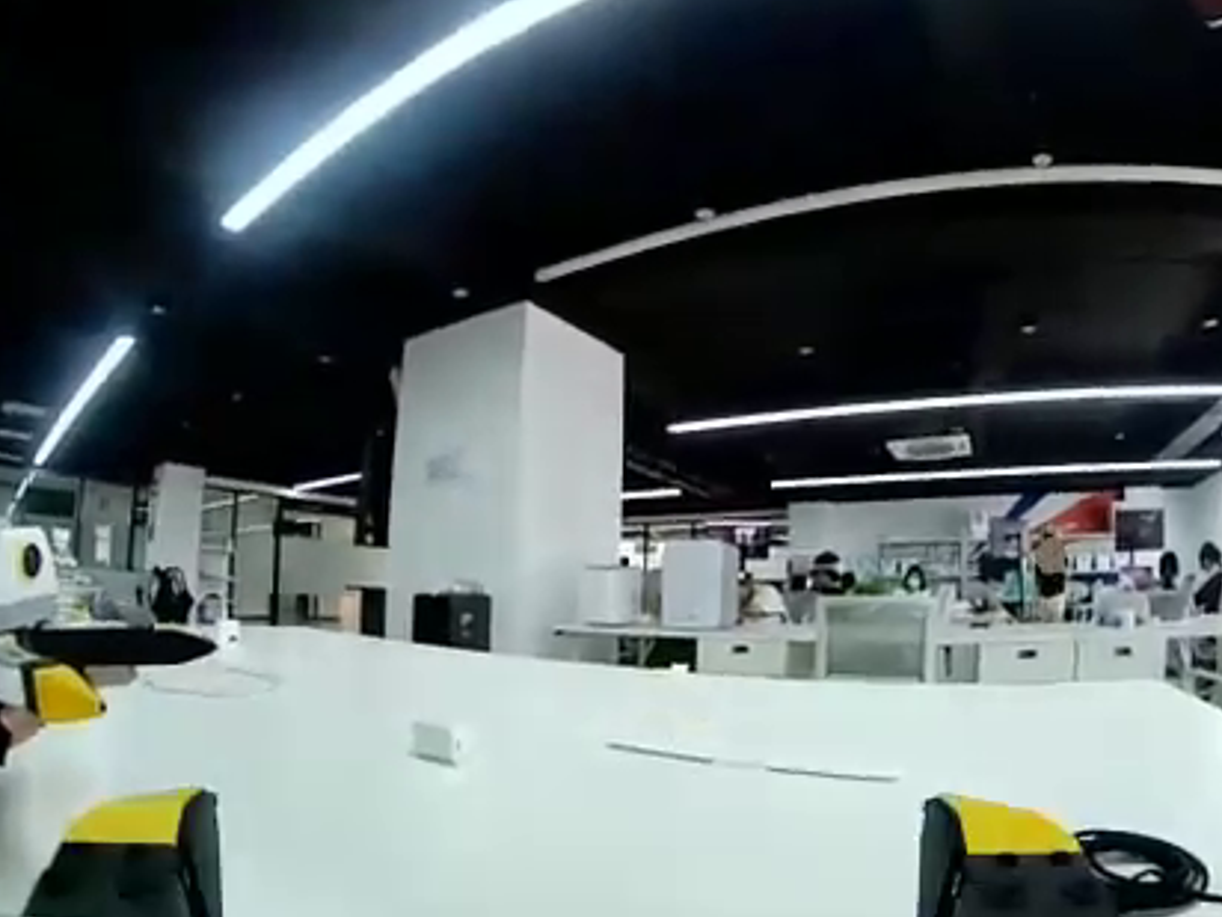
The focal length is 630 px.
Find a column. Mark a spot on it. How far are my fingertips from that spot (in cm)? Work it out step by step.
Where the fingertips would meet: pixel (621, 791), depth ≈ 12.8 cm
Column: pixel (511, 416), depth ≈ 342.4 cm
Forward = object depth - fingertip depth = 342.4 - 12.8 = 329.6 cm
Right of the fingertips ≈ -33.0 cm
Down from the fingertips ≈ -71.3 cm
Total distance = sqrt(forward^2 + right^2 + down^2) = sqrt(329.6^2 + (-33.0)^2 + (-71.3)^2) = 338.8 cm
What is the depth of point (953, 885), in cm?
7.4
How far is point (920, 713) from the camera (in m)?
0.720
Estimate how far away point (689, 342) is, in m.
4.232
